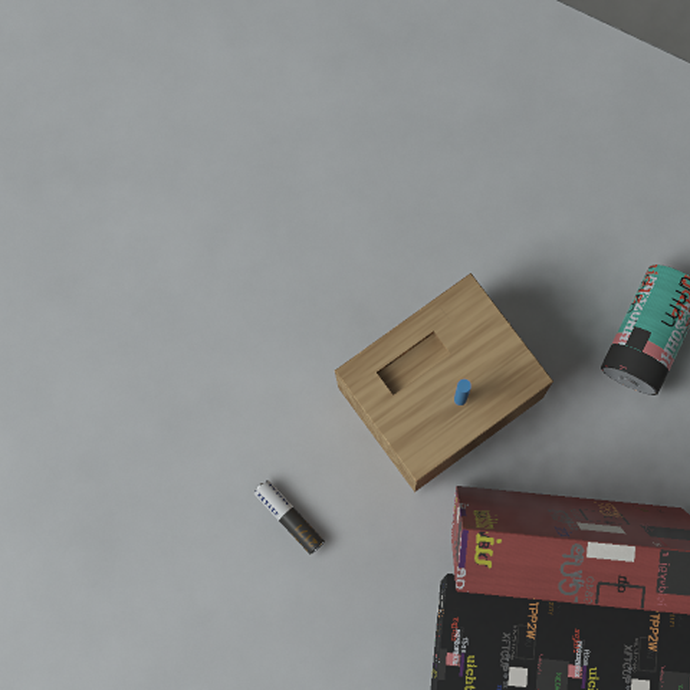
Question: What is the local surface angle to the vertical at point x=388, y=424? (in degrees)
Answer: 89°

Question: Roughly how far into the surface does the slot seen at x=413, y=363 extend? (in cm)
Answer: 0.7 centimeters

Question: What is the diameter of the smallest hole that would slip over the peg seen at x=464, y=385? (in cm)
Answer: 0.6 centimeters

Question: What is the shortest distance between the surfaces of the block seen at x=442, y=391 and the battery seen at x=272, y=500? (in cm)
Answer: 5.3 centimeters

